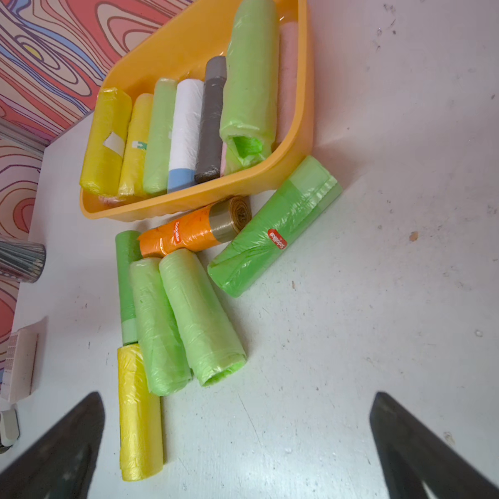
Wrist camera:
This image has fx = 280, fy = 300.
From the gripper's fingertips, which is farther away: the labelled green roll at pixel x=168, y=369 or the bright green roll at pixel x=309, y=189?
the labelled green roll
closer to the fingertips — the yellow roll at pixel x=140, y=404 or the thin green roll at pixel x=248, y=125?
the thin green roll
